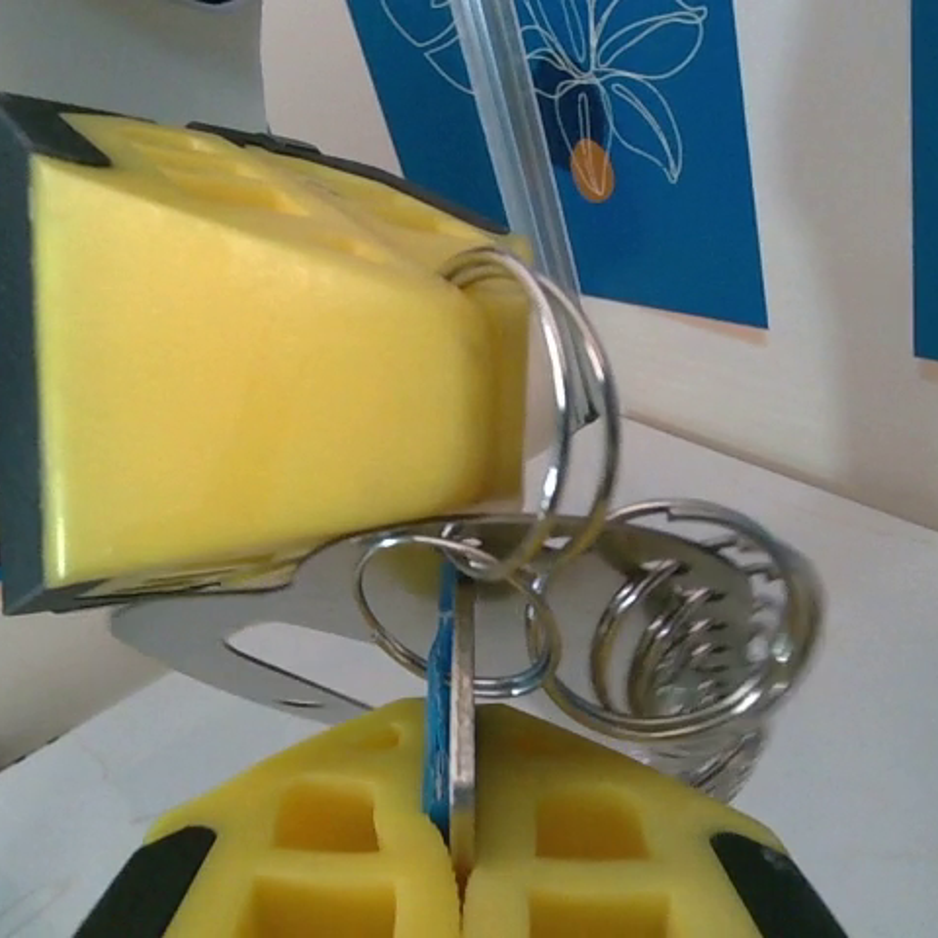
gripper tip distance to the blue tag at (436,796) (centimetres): 2.7
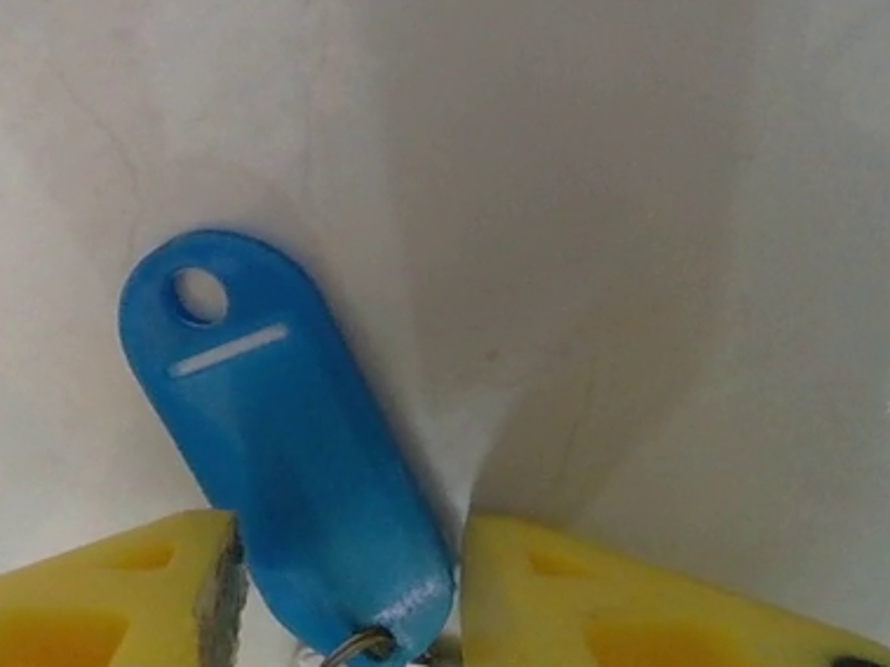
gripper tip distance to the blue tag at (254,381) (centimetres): 2.2
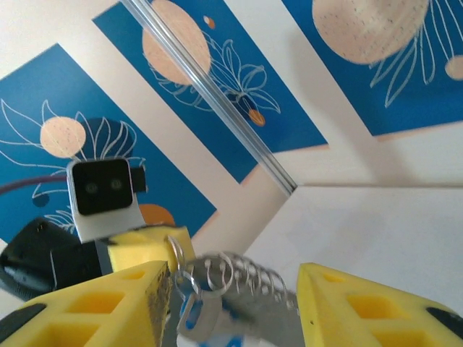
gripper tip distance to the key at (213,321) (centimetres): 6.4
